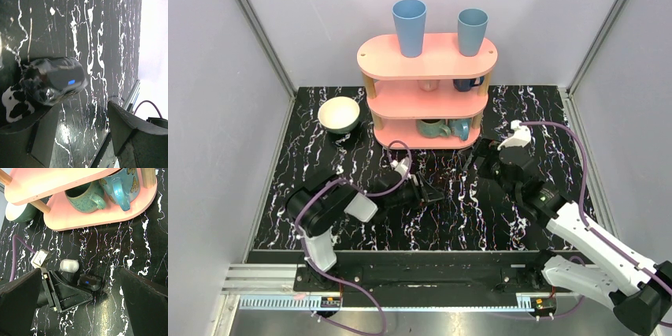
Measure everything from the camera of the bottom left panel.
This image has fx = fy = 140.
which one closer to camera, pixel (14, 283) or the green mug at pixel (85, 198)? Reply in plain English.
In the comparison between pixel (14, 283) and the green mug at pixel (85, 198), the closer to the camera is pixel (14, 283).
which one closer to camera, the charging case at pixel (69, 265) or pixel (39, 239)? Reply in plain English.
In the comparison between the charging case at pixel (69, 265) and pixel (39, 239), the closer to the camera is the charging case at pixel (69, 265).
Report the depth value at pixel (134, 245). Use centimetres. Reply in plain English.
From the lens, pixel (134, 245) is about 36.7 cm away.
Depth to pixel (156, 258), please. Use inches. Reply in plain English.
The distance between the lens and pixel (156, 258) is 13.1 in.
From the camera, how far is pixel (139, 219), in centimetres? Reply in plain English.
Seen from the camera, pixel (139, 219) lies at a depth of 38.0 cm.
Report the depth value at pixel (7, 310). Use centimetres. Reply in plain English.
Measured from the camera, pixel (7, 310) is 8.1 cm away.
